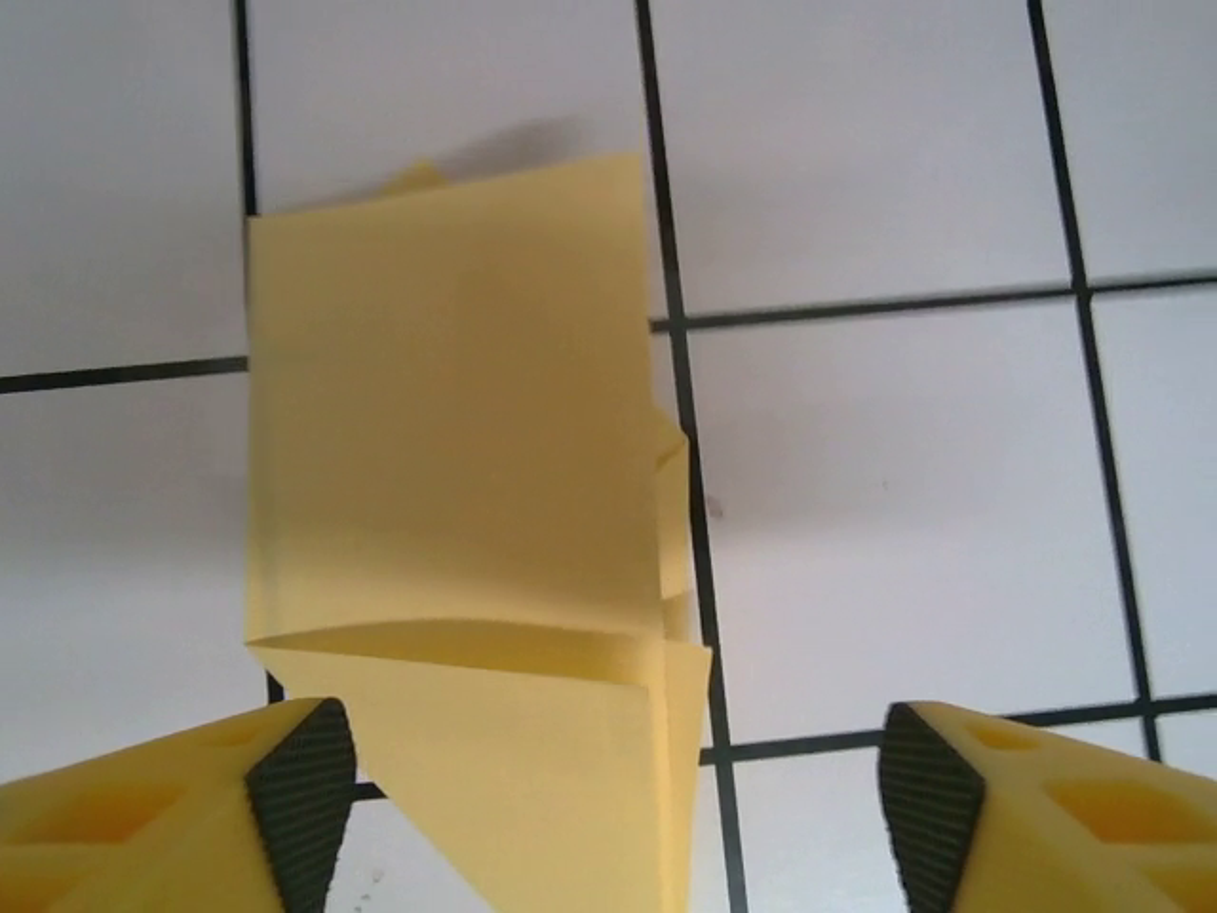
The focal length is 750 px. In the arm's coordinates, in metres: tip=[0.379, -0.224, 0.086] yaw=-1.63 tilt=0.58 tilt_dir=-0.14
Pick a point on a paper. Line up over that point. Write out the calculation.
Paper: at (470, 470)
Where the gripper would land: (598, 659)
Gap right in the picture ≈ -0.028 m
Gap up in the picture ≈ 0.040 m
Picture right, in the arm's axes = (cos(yaw), sin(yaw)) = (cos(-1.63), sin(-1.63)) = (-0.059, -0.998)
Picture up, in the arm's axes = (-sin(yaw), cos(yaw)) = (0.998, -0.059)
Move = gap right × picture right + gap up × picture up = -0.028 × (-0.059, -0.998) + 0.040 × (0.998, -0.059) = (0.042, 0.026) m
Goal = tip + move = (0.379, -0.224) + (0.042, 0.026) = (0.421, -0.198) m
Distance to move = √(0.042² + 0.026²) = 0.049 m
Already lined up (within 0.02 m)? 0.049 ≥ 0.02, so no
